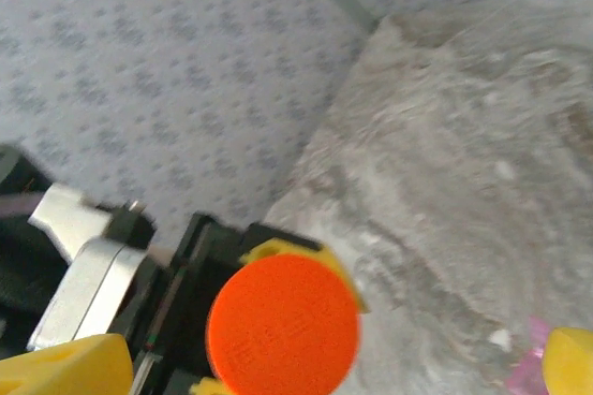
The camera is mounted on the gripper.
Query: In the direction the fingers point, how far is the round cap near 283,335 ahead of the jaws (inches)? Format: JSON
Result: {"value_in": 1.3}
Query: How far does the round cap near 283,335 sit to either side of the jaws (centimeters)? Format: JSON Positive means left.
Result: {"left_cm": 1.7}
